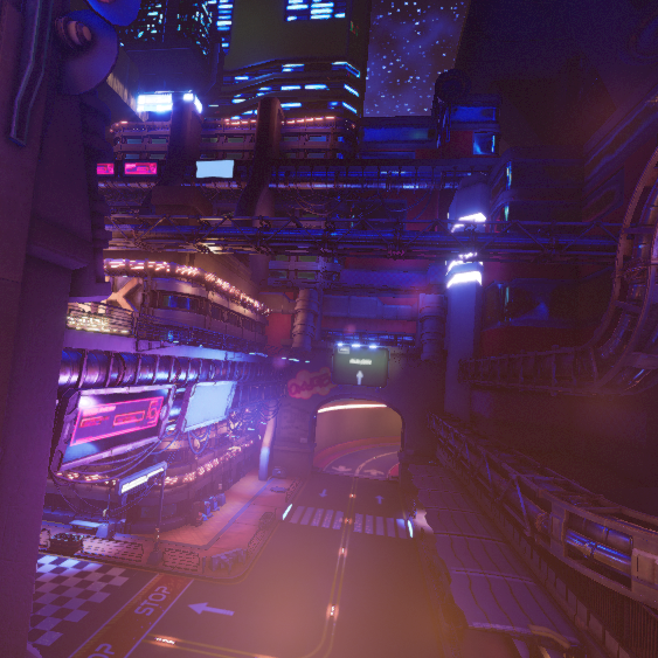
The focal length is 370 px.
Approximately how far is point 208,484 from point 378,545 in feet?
60.2

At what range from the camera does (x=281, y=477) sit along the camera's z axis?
160 feet

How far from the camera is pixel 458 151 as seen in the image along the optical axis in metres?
58.9

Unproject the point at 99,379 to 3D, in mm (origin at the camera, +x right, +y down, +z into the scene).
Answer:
(-9756, 2144, 15588)

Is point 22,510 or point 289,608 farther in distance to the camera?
point 289,608

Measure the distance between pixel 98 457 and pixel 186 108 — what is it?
65.3 meters

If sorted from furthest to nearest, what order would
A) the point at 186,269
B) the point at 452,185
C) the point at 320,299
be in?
the point at 452,185 > the point at 320,299 > the point at 186,269

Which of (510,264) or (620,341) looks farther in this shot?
(510,264)

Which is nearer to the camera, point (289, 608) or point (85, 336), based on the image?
point (85, 336)

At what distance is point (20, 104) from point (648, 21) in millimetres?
45804

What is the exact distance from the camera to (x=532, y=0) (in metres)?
57.7

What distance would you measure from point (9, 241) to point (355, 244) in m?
21.8

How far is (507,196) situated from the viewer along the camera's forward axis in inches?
1677

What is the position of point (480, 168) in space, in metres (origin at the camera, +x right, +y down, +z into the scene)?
(22.65, -23.89, 57.58)

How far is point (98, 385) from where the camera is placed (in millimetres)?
15768

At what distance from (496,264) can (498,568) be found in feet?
107

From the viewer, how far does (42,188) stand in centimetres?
1124

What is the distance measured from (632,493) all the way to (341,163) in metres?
54.5

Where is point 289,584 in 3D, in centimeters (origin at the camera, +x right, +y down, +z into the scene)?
(-280, 1789, 2537)

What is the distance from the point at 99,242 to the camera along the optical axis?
554 inches

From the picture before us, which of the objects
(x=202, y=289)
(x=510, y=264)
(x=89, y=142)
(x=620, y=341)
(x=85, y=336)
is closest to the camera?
(x=89, y=142)

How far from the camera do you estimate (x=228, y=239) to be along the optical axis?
92.2 feet

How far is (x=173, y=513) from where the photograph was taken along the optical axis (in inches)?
1281
